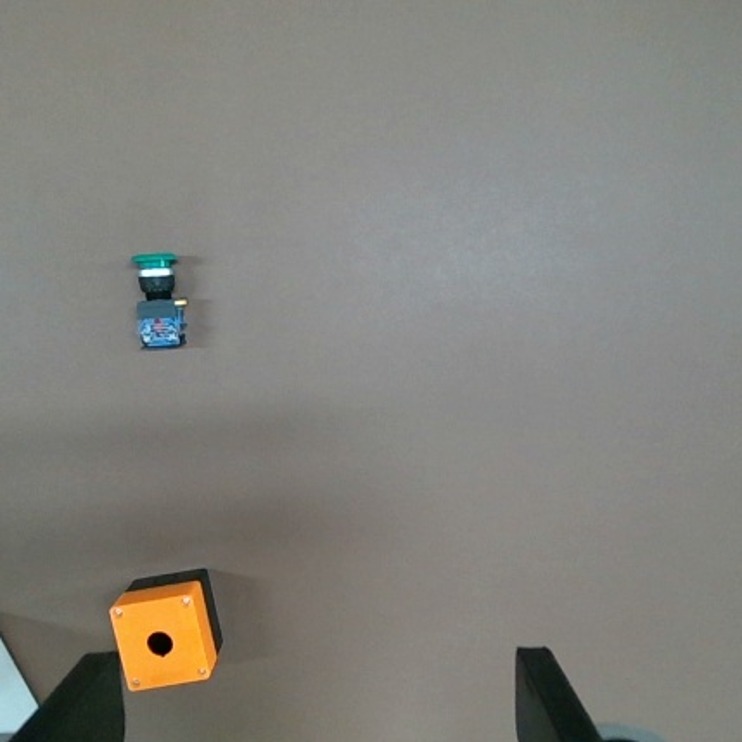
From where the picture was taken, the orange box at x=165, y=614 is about 56.6 centimeters away.
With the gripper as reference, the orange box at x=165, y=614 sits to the left.
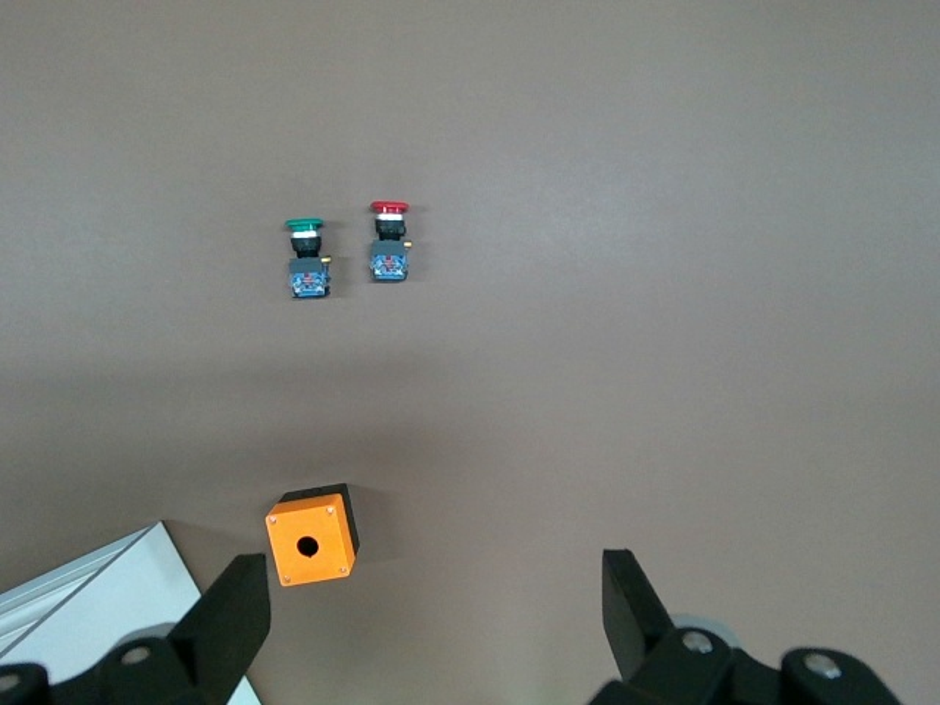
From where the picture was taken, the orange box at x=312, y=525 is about 57.2 centimeters away.
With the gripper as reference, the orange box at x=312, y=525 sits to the left.
